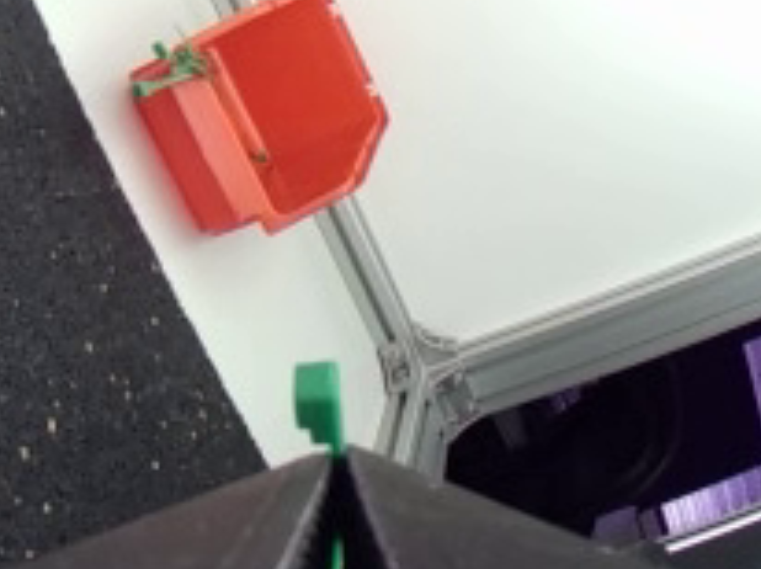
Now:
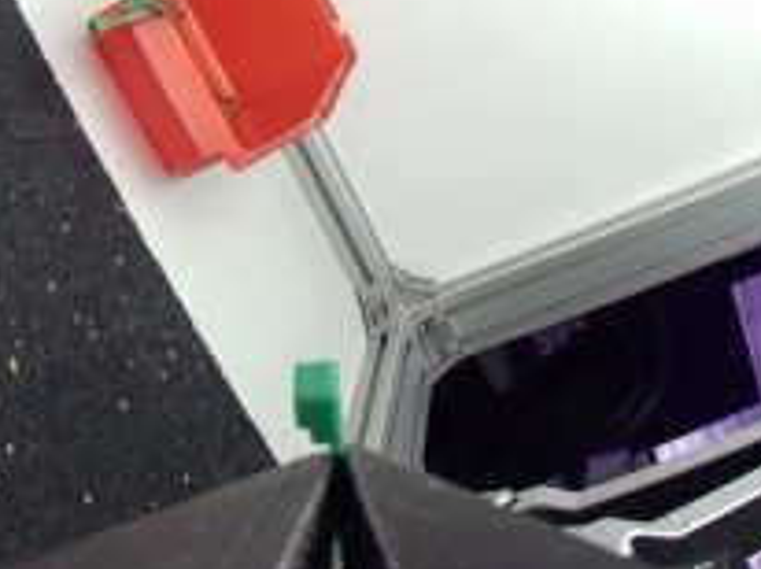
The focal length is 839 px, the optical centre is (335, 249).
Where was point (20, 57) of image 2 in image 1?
[62, 115]
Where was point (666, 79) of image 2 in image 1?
[691, 147]
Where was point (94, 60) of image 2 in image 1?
[133, 119]
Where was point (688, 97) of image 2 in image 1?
[712, 166]
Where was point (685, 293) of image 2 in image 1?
[699, 353]
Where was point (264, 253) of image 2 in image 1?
[290, 311]
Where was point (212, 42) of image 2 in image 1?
[247, 102]
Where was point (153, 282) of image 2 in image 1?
[185, 342]
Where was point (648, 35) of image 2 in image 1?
[674, 103]
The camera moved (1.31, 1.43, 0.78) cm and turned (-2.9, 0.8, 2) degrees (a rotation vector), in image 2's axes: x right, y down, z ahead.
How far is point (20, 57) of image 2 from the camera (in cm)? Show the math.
In image 1: (62, 115)
Lens distortion: too large to triangulate
Depth ≈ 45.3 cm
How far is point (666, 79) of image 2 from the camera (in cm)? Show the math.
In image 1: (691, 147)
Lens distortion: too large to triangulate
Depth ≈ 79.8 cm
